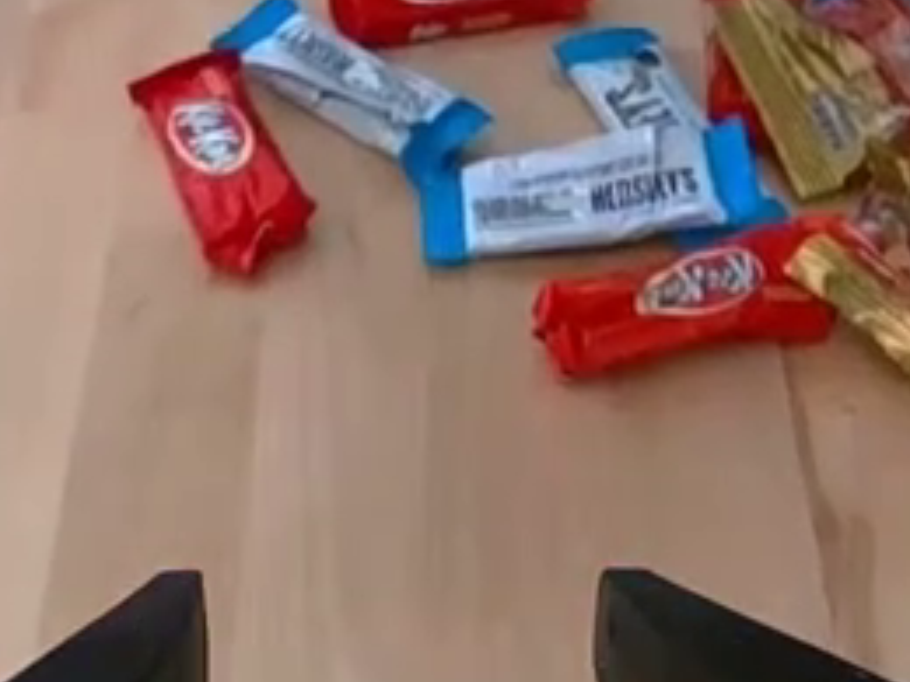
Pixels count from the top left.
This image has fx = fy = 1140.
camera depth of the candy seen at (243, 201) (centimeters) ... 32.6
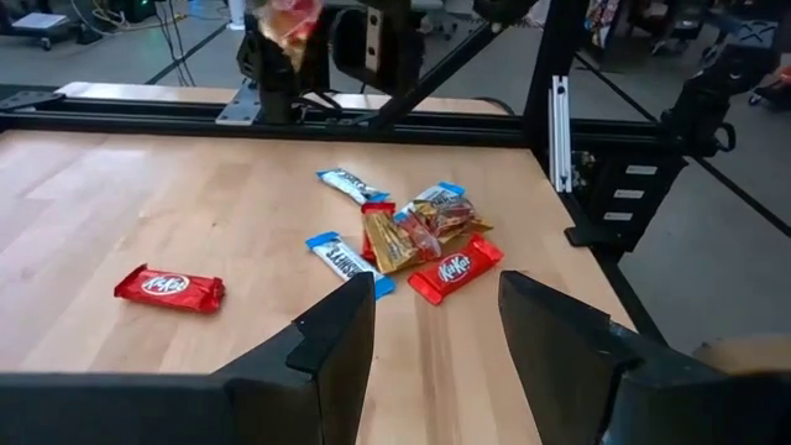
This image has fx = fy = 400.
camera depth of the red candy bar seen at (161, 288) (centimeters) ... 32.2
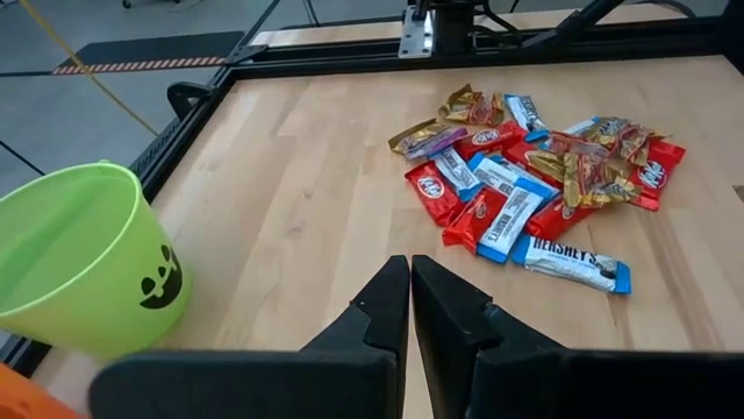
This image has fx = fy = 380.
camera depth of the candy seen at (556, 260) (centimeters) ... 32.0
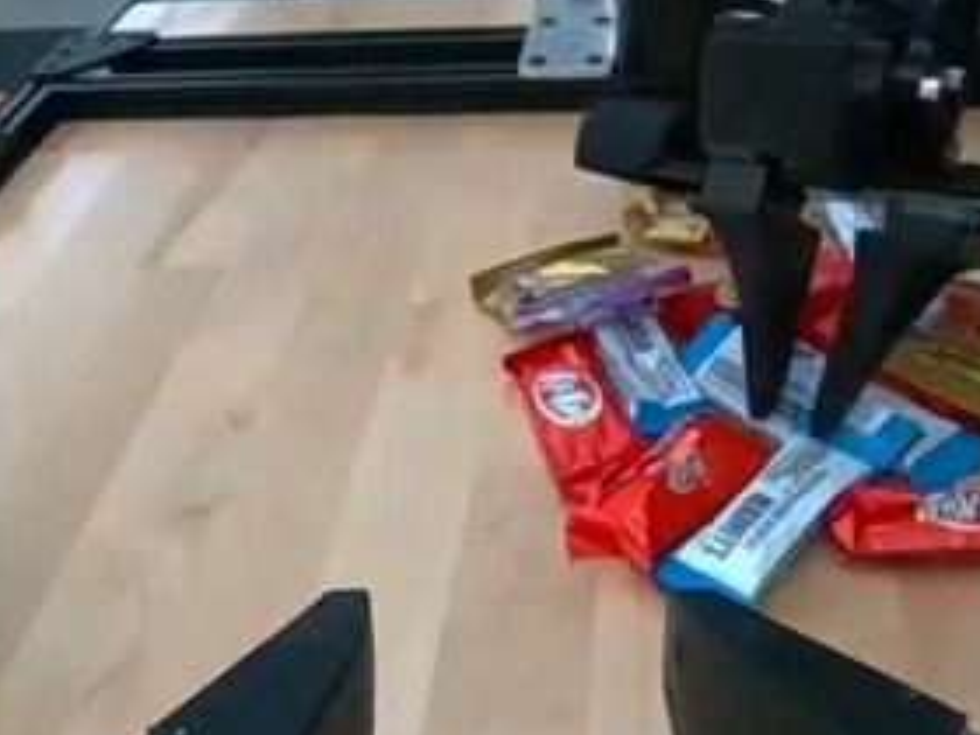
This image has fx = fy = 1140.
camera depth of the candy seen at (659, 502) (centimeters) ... 37.2
